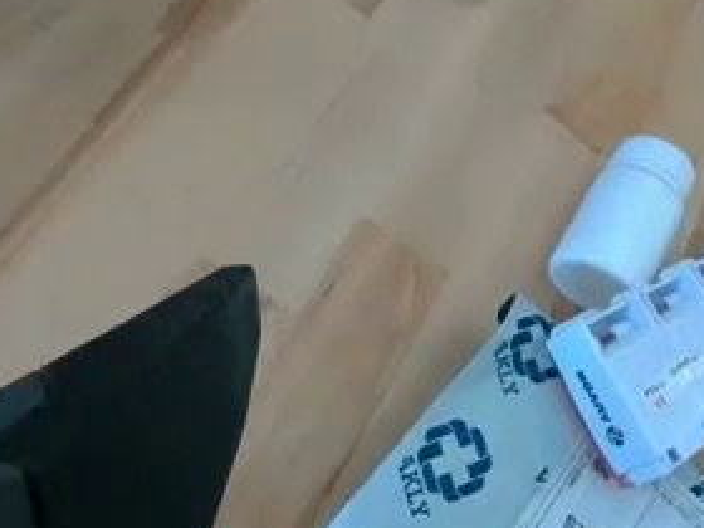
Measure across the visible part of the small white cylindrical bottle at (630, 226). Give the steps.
True size ~ 4.1 cm
Opposite edges: (581, 199), (669, 248)
Apparent size = sqrt((669 - 581)**2 + (248 - 199)**2) = 101 px
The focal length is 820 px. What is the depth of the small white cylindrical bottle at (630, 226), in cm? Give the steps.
Depth = focal length * true size / apparent size = 820 * 4.1 / 101 = 33.3 cm
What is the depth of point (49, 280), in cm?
28.0
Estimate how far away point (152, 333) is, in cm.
8.3
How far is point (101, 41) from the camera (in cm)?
31.8
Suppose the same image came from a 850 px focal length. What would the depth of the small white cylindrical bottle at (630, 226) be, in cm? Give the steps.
Depth = focal length * true size / apparent size = 850 * 4.1 / 101 = 34.5 cm
